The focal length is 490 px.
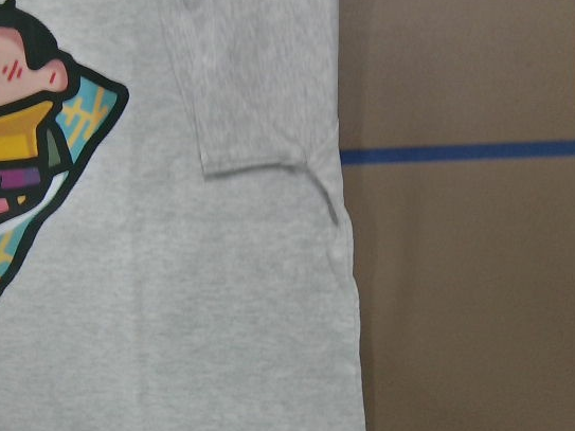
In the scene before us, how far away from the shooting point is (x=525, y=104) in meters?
0.30

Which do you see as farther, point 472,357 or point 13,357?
point 13,357

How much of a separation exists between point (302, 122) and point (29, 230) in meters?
0.20

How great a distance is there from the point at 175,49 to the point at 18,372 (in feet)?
0.79

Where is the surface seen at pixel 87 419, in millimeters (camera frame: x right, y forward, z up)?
(-133, 327, -136)

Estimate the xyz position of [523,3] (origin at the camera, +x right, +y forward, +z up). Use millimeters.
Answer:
(142, 295, 128)

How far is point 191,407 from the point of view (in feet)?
1.05

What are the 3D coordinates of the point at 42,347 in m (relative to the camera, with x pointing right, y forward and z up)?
(-0.164, 0.328, -0.089)

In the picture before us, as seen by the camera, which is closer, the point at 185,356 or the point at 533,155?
the point at 533,155

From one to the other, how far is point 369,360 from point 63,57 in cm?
28.2

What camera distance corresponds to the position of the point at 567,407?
0.30m

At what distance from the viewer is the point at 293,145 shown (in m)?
0.30

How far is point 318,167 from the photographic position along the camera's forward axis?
0.977ft

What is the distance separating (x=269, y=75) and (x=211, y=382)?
0.657ft

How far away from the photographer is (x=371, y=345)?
309 millimetres

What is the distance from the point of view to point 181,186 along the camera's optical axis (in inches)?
12.41

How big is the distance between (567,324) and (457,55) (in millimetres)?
174

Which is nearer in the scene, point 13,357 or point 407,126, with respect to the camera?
point 407,126

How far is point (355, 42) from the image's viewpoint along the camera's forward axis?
1.006ft

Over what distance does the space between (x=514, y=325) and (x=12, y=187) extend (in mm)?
336

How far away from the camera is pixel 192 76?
1.028 ft
